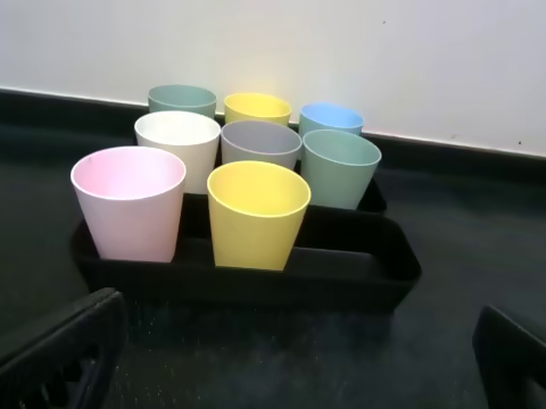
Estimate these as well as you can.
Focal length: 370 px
### If a robot correctly reported which side of the yellow cup at 259,193 the pink cup at 127,177 is on, what did it report, left or right?
left

### In image pixels, stepping by dx = x of the pink cup at 127,177 minus x of the yellow cup at 259,193 moves you which way, right or left?
left

